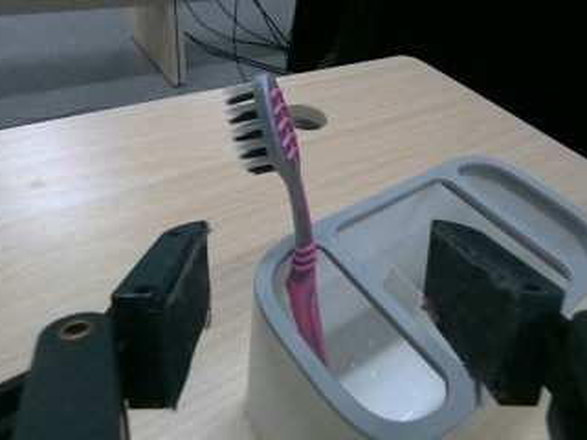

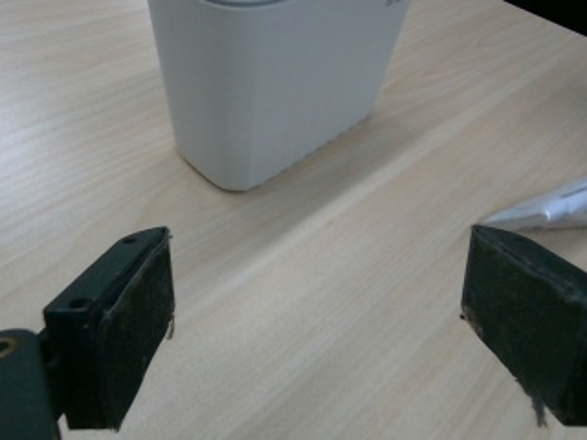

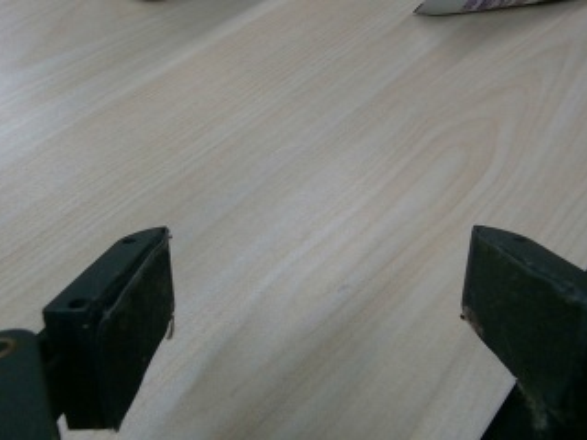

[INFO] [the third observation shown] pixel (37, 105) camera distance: 177 mm
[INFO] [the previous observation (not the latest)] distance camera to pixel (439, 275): 219 mm
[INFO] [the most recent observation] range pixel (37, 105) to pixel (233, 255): 119 mm
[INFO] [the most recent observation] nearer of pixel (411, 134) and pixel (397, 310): pixel (397, 310)
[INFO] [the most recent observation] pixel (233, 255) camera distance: 143 mm
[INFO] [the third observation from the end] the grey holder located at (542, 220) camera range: 187 mm
